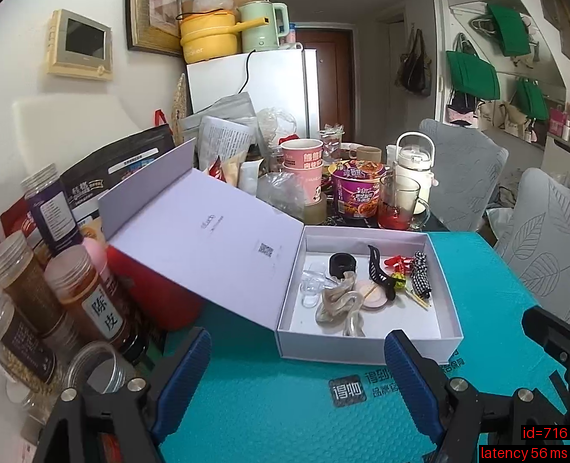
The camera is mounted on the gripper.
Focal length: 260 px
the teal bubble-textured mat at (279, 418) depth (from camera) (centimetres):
23
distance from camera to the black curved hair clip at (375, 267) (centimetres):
40
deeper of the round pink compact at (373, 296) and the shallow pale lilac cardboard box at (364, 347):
round pink compact
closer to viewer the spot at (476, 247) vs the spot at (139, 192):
spot at (139, 192)
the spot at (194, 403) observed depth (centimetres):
25
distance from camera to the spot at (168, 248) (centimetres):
29
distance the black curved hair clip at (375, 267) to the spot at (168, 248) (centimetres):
31
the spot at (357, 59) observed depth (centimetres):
308
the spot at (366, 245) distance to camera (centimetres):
44
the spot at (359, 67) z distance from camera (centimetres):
312
